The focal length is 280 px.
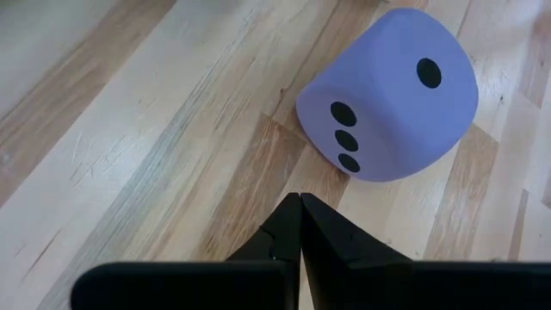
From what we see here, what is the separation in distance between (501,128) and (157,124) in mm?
321

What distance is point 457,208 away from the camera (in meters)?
0.244

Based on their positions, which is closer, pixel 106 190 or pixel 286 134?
pixel 106 190

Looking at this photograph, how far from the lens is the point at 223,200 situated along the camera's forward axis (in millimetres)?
181

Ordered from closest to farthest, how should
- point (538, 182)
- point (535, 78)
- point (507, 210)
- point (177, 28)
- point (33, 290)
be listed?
point (33, 290), point (177, 28), point (507, 210), point (538, 182), point (535, 78)

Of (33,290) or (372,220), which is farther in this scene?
(372,220)

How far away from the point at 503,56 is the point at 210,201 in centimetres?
34.3

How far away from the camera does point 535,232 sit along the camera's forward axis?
271 millimetres

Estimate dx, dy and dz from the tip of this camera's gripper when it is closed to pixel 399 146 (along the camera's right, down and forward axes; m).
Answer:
(0.052, -0.025, 0.031)

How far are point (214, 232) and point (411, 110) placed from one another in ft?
0.435

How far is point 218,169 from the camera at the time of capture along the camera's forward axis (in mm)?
183

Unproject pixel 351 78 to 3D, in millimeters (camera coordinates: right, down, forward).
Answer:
(37, -39, 137)

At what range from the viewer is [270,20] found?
0.214m

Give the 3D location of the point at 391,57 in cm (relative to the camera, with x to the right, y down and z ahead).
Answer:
(5.7, -5.0, 13.7)

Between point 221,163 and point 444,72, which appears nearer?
point 444,72

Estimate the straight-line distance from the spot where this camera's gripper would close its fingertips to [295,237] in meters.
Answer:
0.041

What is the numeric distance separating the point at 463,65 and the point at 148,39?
0.194 meters

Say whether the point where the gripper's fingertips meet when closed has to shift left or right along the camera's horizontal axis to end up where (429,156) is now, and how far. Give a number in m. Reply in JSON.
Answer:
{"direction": "right", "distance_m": 0.068}

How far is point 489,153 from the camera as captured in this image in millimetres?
269

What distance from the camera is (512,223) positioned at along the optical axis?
0.263m

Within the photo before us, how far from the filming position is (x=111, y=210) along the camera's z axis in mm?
159

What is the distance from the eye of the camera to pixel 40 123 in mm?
155

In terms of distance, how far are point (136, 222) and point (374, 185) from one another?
171 millimetres

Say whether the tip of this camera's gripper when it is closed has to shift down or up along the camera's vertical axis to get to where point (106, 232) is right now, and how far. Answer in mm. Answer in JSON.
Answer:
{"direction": "down", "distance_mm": 23}

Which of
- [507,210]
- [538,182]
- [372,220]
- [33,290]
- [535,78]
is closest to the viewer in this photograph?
[33,290]

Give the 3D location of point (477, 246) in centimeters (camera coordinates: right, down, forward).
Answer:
(17.7, 7.9, 24.4)

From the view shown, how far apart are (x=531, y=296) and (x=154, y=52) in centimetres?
20.4
